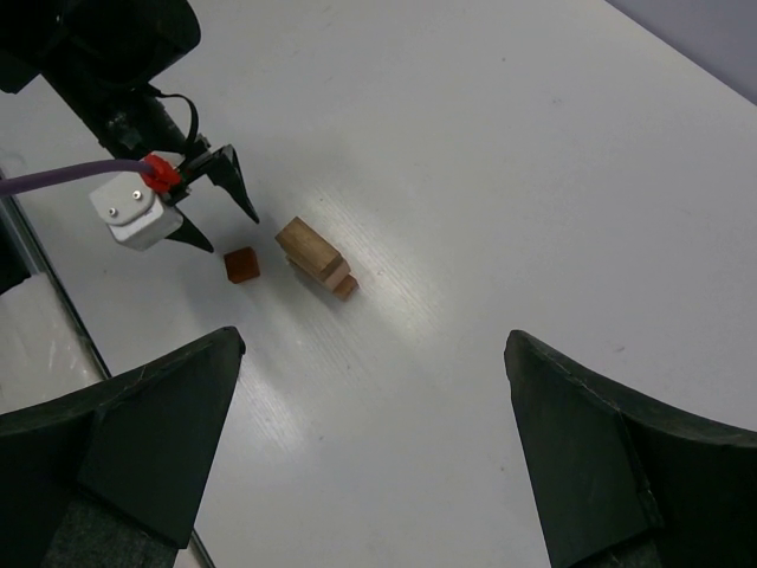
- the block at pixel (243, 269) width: 3.3 cm
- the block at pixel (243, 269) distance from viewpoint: 47.7 cm
